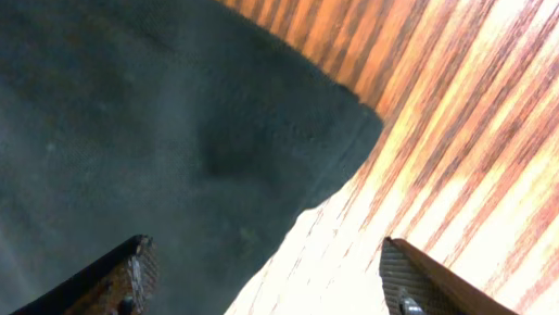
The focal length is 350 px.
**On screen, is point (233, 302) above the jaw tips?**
No.

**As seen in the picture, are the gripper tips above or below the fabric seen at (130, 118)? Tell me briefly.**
In the picture, the gripper tips are below the fabric seen at (130, 118).

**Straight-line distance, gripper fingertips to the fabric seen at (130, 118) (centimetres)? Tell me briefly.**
Measured from the fingertips, the fabric is 5.6 cm away.

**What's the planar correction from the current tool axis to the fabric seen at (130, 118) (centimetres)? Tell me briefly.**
You'd move 4.1 cm left and 2.8 cm up.

